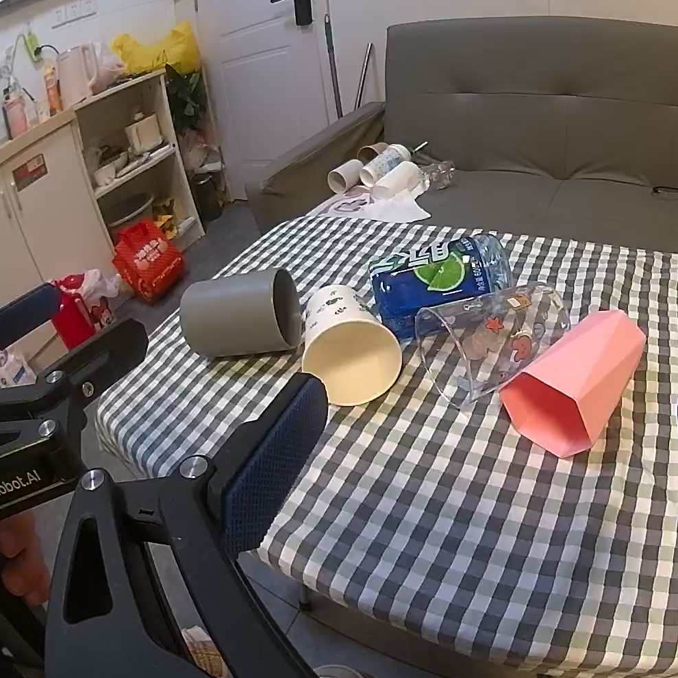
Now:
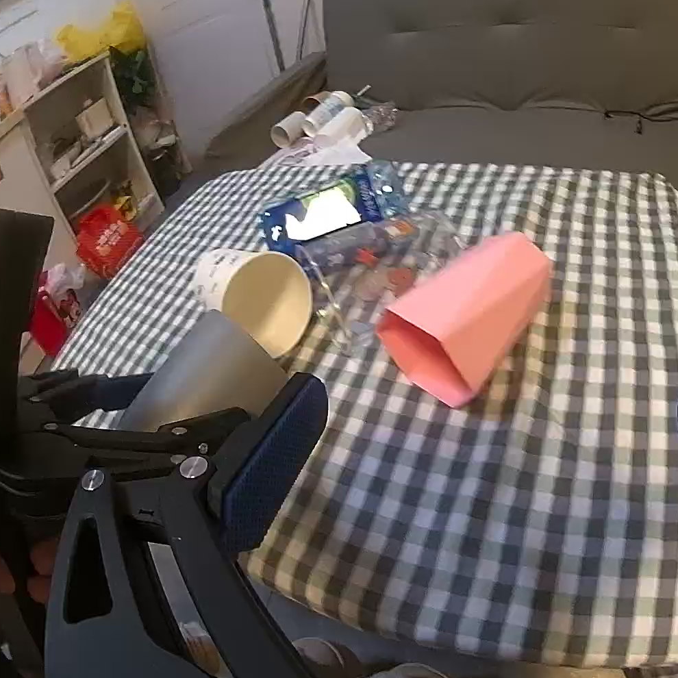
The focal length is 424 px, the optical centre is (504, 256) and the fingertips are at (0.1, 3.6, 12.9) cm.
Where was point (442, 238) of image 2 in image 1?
[556, 312]
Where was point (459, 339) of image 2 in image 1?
[588, 400]
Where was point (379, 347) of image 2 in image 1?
[491, 403]
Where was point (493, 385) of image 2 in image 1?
[594, 440]
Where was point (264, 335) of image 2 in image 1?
[346, 382]
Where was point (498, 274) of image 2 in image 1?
[612, 346]
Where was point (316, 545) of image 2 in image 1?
[435, 577]
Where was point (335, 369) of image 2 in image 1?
[446, 420]
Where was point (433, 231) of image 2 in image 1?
[548, 306]
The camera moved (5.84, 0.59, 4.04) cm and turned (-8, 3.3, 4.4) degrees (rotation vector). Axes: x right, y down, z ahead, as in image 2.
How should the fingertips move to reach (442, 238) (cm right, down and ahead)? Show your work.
Same point in image 1: (556, 312)
Lens distortion: small
Without the rotation = (556, 312) rotated by (8, -3.3, -4.4) degrees = (533, 249)
Disparity in x = 533 - 442 = 91 px
Pixels from centre = 533 - 504 = 29 px
Depth = (focal length × move right - pixels from centre × move ahead) / disparity = (424 × 5.84 - 29 × 4.04) / 91 = (2476.16 - 117.16) / 91 = 2359 / 91 = 25.9 cm
Right of the camera = (x - centre x) × depth / focal length = (442 - 504) × 25.9 / 424 = -3.8 cm
Down from the camera = (y - centre y) × depth / focal length = (238 - 256) × 25.9 / 424 = -1.1 cm
From the fingertips = (right, down, depth) - fingertips = (-3.8, -1.1, 25.9) - (0.1, 3.6, 12.9) = (-3.9, -4.7, 13.0) cm
Would closing now pinch that exact spot? no
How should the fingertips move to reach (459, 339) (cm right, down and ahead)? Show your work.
Same point in image 1: (588, 400)
Lens distortion: small
Without the rotation = (588, 400) rotated by (8, -3.3, -4.4) degrees = (568, 330)
Disparity in x = 568 - 459 = 109 px
Pixels from centre = 568 - 504 = 64 px
Depth = (focal length × move right - pixels from centre × move ahead) / disparity = (424 × 5.84 - 64 × 4.04) / 109 = (2476.16 - 258.56) / 109 = 2217.6 / 109 = 20.3 cm
Right of the camera = (x - centre x) × depth / focal length = (459 - 504) × 20.3 / 424 = -2.2 cm
Down from the camera = (y - centre y) × depth / focal length = (339 - 256) × 20.3 / 424 = 4.0 cm
From the fingertips = (right, down, depth) - fingertips = (-2.2, 4.0, 20.3) - (0.1, 3.6, 12.9) = (-2.3, 0.4, 7.4) cm
Would closing now pinch that exact spot? no
